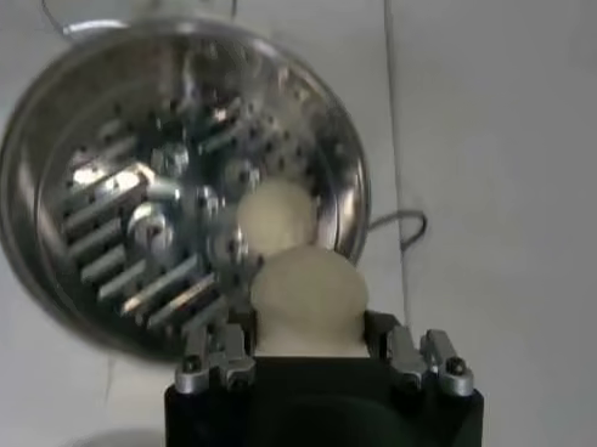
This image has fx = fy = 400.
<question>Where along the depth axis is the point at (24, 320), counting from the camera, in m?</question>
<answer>0.451 m.</answer>
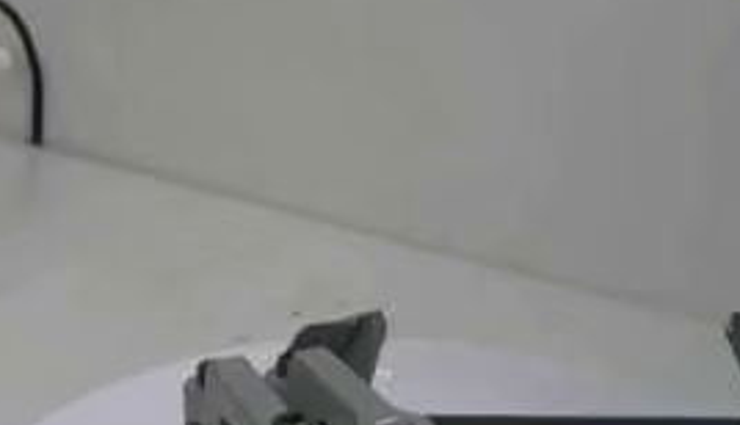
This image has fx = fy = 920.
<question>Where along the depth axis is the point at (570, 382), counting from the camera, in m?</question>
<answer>0.419 m.</answer>
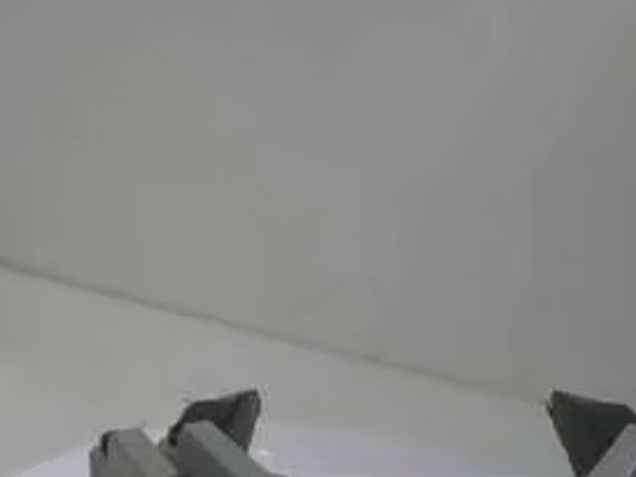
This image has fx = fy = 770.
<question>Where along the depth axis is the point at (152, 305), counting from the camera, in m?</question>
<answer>0.648 m.</answer>
